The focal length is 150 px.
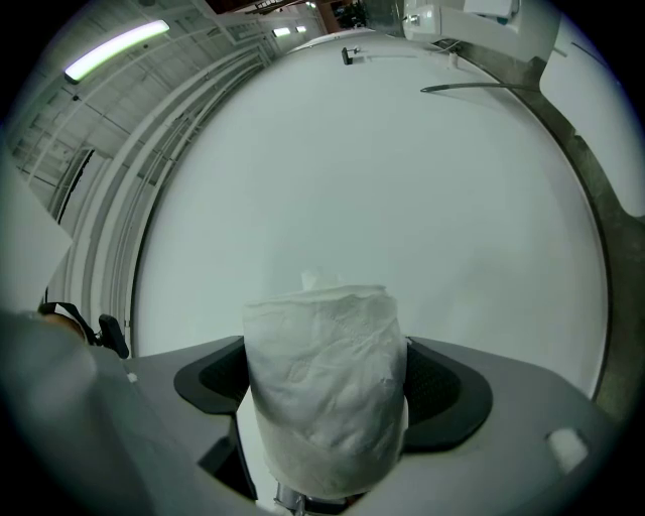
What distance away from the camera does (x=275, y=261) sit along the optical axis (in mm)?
267

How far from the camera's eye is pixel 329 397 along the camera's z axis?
0.210 ft

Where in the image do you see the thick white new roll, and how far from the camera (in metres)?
(327, 387), 0.066 metres

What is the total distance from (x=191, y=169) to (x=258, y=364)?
2.453ft

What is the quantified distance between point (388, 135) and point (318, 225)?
23.7 centimetres

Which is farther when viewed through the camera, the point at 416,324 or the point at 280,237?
the point at 280,237

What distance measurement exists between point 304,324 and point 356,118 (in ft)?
1.355

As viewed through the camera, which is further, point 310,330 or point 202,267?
point 202,267

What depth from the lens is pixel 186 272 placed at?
332 millimetres

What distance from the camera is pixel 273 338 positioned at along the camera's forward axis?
0.078 metres

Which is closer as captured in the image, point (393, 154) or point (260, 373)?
point (260, 373)

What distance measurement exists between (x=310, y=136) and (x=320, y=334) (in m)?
0.386

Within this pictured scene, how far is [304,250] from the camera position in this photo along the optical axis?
256 mm

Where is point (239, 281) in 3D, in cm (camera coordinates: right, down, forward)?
(-16.8, 4.6, 28.1)

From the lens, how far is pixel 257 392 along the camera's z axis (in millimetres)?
73

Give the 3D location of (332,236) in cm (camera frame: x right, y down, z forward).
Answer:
(1.4, -3.7, 24.9)

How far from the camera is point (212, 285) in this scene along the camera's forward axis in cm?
29.8

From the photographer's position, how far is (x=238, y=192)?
324mm
